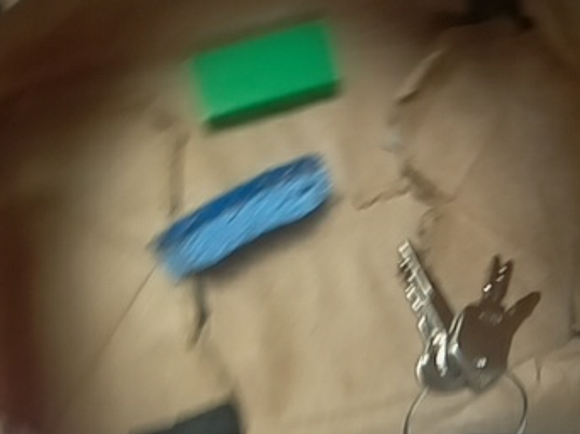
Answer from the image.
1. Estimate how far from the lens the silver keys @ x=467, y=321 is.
9 inches
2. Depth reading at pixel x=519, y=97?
10 inches
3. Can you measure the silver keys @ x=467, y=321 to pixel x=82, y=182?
7 inches
